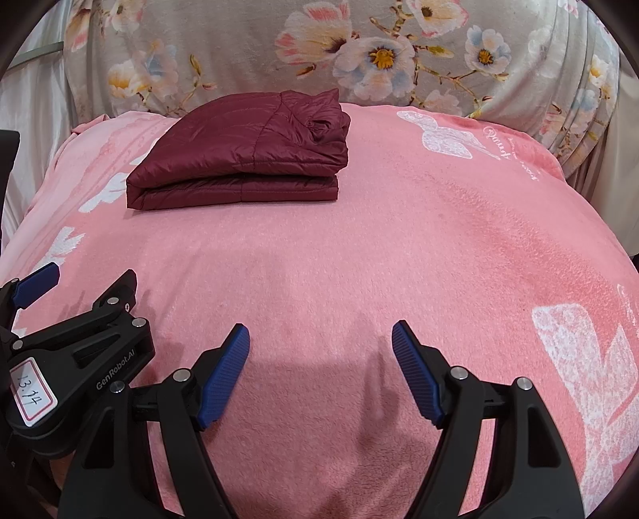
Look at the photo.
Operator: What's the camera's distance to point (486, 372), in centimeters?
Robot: 11.5
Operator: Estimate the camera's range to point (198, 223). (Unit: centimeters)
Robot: 21.4
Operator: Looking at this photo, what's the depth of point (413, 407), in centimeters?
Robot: 10.6
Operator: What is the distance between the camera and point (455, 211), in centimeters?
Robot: 23.8
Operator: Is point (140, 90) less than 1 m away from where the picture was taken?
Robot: Yes
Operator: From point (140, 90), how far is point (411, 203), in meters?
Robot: 0.779
